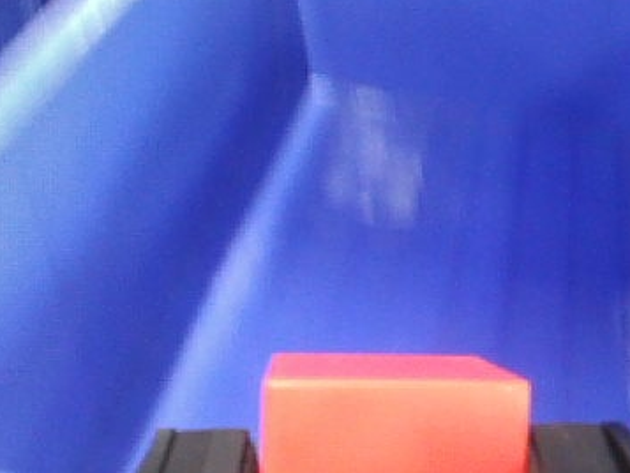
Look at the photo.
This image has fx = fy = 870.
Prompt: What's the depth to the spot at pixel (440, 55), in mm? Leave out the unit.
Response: 600

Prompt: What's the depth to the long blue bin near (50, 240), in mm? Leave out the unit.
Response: 349

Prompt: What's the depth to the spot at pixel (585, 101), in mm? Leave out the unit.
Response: 591

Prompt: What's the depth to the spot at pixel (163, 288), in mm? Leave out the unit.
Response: 465

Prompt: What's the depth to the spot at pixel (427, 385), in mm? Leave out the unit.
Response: 100

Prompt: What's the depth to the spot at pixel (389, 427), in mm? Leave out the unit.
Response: 101

